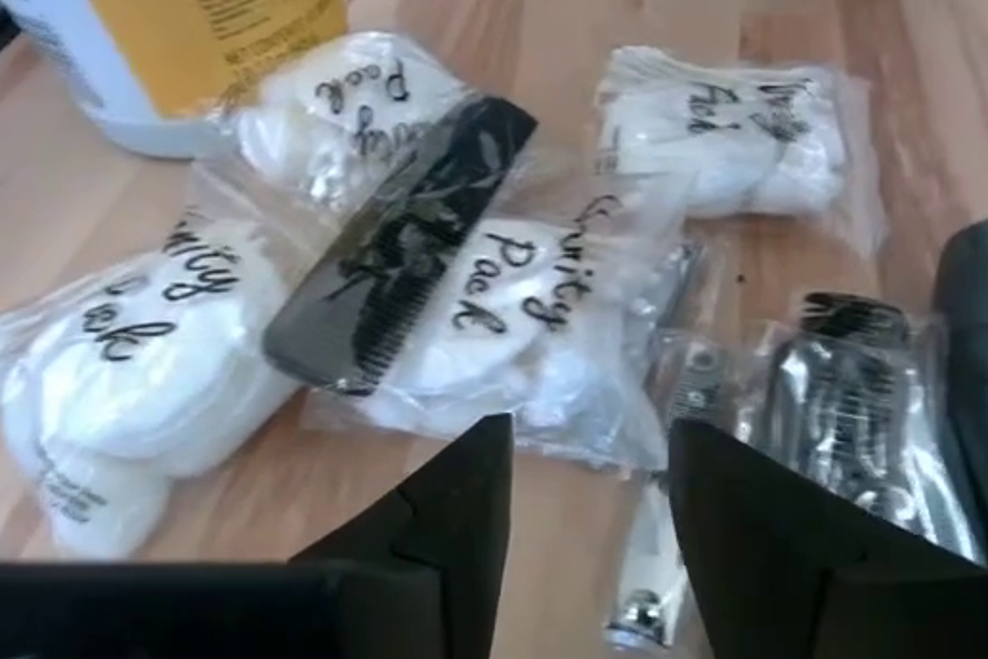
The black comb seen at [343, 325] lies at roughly 6 inches from the camera.
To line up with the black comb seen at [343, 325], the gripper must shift left.
